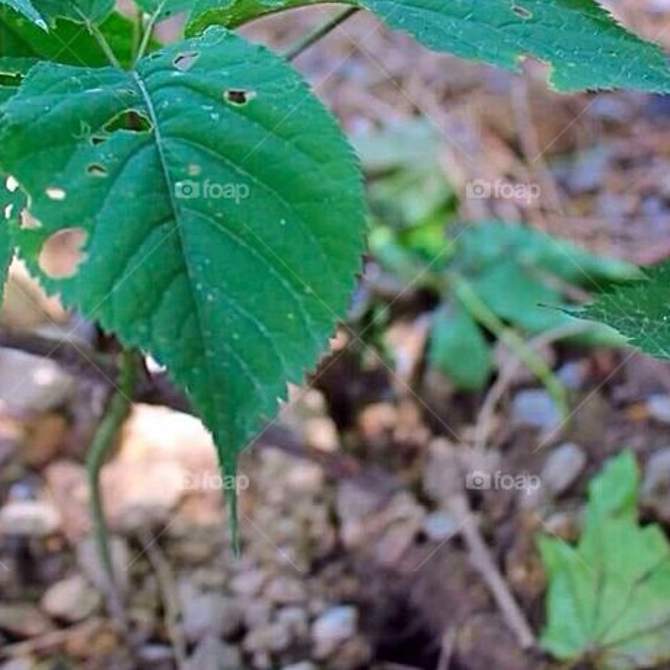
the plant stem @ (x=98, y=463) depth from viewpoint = 21.6 in
